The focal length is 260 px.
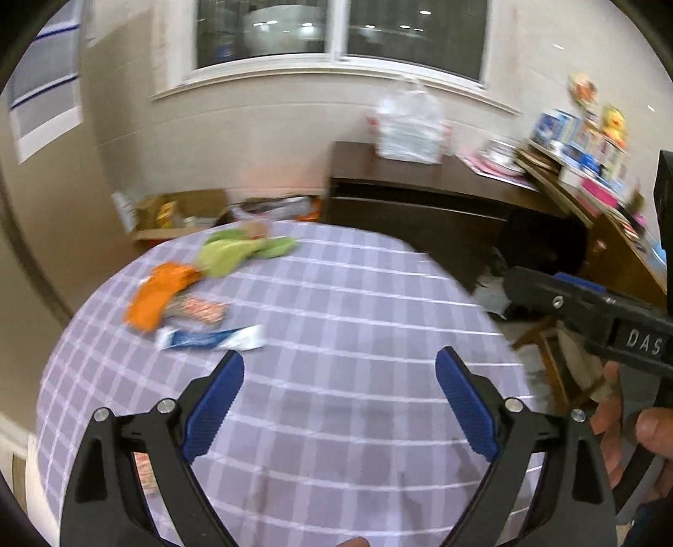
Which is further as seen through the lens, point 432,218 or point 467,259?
point 467,259

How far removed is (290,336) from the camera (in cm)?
23.2

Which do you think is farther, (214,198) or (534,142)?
(214,198)

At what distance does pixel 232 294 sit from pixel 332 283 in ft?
0.36

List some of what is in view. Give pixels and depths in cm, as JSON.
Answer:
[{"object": "orange wrapper", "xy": [157, 296], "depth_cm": 22.0}, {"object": "purple checked cloth", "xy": [357, 303], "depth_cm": 26.5}, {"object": "blue-and-white wrapper", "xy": [210, 338], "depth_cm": 21.6}, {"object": "green wrapper", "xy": [235, 252], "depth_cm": 27.9}, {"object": "red-and-white packet", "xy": [197, 309], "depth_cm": 23.2}]

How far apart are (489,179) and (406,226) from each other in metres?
0.42

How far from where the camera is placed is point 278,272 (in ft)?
0.95

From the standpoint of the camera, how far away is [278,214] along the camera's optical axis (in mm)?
967

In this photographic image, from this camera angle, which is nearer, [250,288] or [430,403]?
[430,403]

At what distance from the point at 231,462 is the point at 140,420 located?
13.0 centimetres

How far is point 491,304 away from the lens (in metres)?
1.02

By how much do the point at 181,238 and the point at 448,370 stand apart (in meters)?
0.37

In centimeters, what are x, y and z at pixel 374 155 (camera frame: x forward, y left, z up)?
(80.6, -12.5, 42.7)

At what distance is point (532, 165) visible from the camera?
742 millimetres

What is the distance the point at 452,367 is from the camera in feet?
0.30

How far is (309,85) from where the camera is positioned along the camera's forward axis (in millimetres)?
776

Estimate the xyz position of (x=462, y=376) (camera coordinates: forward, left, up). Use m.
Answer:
(0.083, -0.045, -0.035)

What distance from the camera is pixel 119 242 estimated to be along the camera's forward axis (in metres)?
0.76
